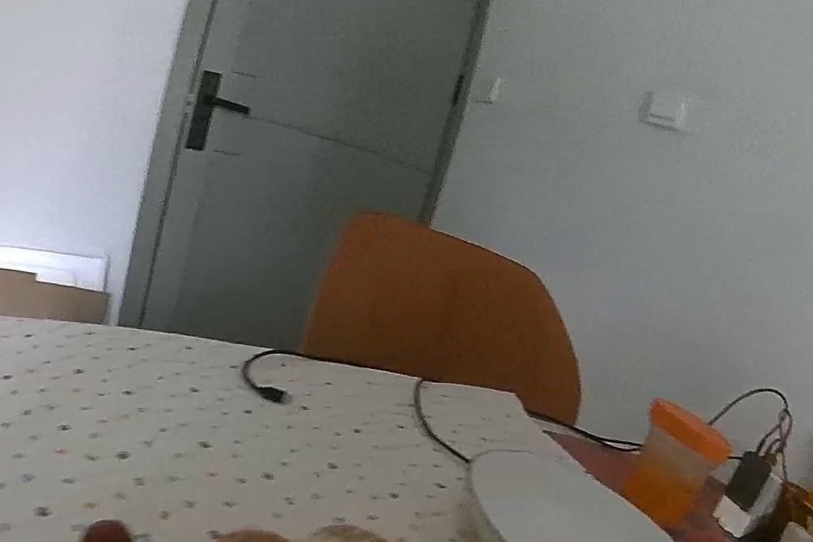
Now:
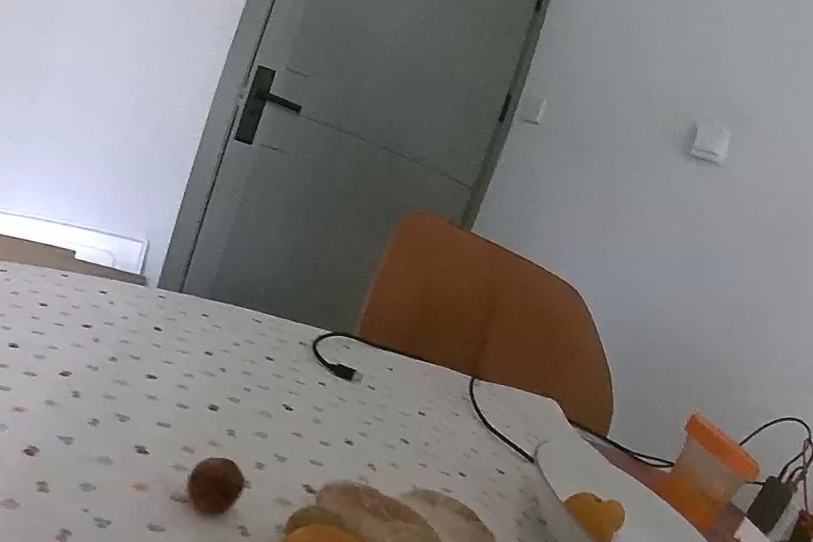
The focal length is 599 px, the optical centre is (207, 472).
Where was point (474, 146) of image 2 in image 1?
[429, 132]
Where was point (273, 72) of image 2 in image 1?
[219, 76]
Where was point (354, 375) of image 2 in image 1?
[284, 397]
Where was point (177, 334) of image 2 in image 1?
[99, 374]
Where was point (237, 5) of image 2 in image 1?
[177, 11]
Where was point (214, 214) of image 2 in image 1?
[172, 225]
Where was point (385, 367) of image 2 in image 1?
[323, 381]
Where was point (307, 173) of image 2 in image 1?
[262, 174]
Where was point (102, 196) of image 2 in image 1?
[59, 216]
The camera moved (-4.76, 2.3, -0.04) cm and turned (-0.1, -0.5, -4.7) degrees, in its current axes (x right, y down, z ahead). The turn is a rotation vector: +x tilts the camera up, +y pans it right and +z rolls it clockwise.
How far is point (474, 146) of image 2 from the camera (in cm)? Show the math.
In image 1: (429, 132)
Lens distortion: too large to triangulate
Estimated depth ≈ 147.1 cm
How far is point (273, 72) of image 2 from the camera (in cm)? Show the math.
In image 1: (219, 76)
Lens distortion: too large to triangulate
Estimated depth ≈ 133.1 cm
